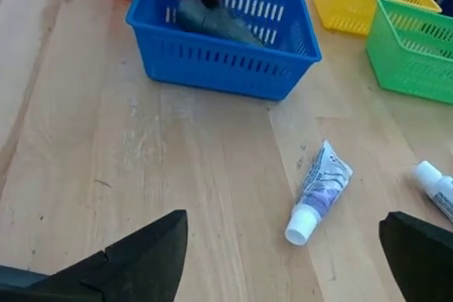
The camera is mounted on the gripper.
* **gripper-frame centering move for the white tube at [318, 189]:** 3.7 cm to the right, then 3.9 cm down.
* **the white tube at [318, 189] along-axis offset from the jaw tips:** 11.4 cm.
